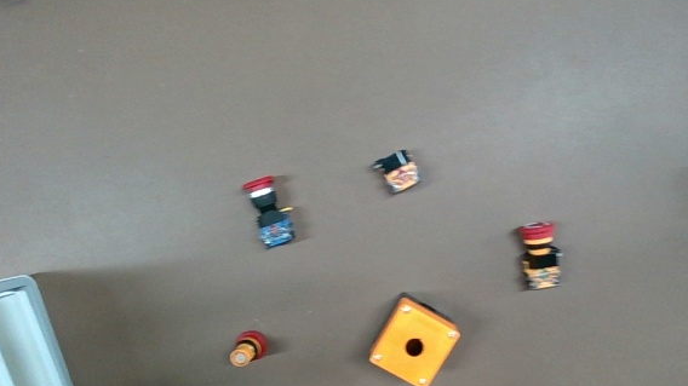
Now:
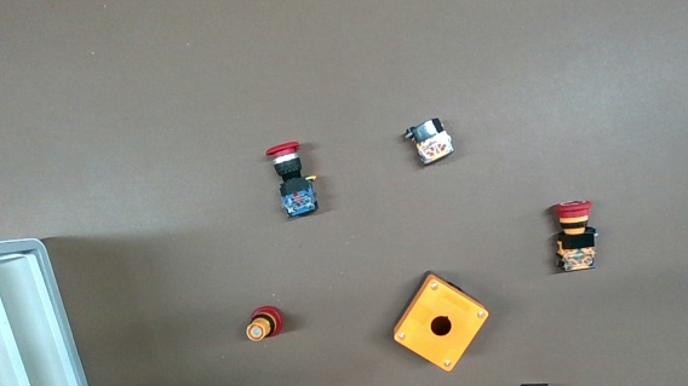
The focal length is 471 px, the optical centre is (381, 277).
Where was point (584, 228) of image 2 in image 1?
[548, 248]
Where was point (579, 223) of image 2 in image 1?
[543, 244]
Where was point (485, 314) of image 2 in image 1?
[455, 334]
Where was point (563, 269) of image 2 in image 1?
[530, 287]
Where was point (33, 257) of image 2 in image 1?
[23, 293]
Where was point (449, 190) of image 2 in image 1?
[419, 216]
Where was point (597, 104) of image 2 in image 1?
[557, 130]
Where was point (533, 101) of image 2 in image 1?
[495, 128]
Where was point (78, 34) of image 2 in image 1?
[57, 79]
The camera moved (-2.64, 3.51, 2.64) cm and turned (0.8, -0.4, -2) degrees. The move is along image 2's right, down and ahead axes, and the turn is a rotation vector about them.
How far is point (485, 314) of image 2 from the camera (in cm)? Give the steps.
In image 1: (455, 334)
Lens distortion: small
Without the rotation = (455, 334) rotated by (-0.8, 0.4, 2) degrees = (456, 343)
Shift in x = 456 − 485 = -29 px
Pixels from centre = 456 − 381 = 75 px
Depth = (focal length × move right − pixels from centre × move ahead) ÷ shift = (471 × (-2.64) − 75 × 2.64) ÷ (-29) = (-1243.44 − 198) ÷ (-29) = -1441.44 ÷ (-29) = 49.7 cm
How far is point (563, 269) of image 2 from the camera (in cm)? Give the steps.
In image 1: (530, 287)
Lens distortion: small
Without the rotation = (530, 287) rotated by (-0.8, 0.4, 2) degrees = (533, 299)
Shift in x = 533 − 563 = -30 px
Pixels from centre = 533 − 381 = 152 px
Depth = (focal length × move right − pixels from centre × move ahead) ÷ shift = (471 × (-2.64) − 152 × 2.64) ÷ (-30) = (-1243.44 − 401.28) ÷ (-30) = -1644.72 ÷ (-30) = 54.8 cm
